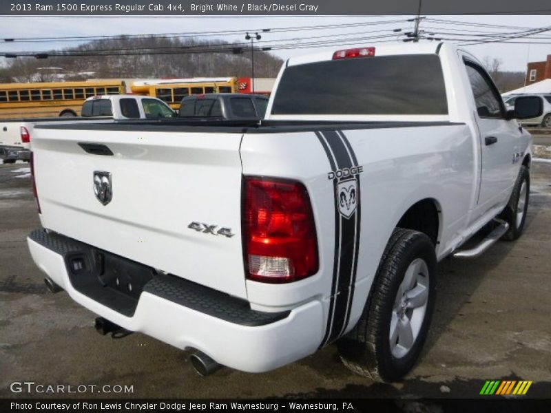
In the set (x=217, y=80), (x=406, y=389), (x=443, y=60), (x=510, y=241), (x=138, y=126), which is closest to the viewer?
(x=138, y=126)

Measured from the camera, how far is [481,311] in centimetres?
347

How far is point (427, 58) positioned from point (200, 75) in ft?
233

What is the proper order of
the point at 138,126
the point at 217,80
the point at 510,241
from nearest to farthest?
the point at 138,126, the point at 510,241, the point at 217,80

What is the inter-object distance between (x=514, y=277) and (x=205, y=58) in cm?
7513

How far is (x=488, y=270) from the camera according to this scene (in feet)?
14.3

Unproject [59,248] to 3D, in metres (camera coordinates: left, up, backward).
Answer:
(1.28, -0.25, -2.59)

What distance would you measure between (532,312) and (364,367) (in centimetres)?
190

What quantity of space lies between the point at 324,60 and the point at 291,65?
418 mm

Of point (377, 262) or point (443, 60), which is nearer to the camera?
point (377, 262)

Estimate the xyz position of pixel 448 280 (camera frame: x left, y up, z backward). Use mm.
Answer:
(-1613, -690, -4090)

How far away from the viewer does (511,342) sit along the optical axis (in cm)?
300

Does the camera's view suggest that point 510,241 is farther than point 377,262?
Yes

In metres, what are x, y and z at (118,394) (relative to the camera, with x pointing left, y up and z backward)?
(0.90, -1.07, -2.50)

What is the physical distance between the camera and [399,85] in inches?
138

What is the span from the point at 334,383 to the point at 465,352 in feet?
3.14

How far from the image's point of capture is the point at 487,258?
4699 mm

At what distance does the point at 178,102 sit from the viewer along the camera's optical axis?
2973 centimetres

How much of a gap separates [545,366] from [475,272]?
1.65 m

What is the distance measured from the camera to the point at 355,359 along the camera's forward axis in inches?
91.7

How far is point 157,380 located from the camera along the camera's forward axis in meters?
2.60

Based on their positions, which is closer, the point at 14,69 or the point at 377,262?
the point at 377,262

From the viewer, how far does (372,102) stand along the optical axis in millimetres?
3617
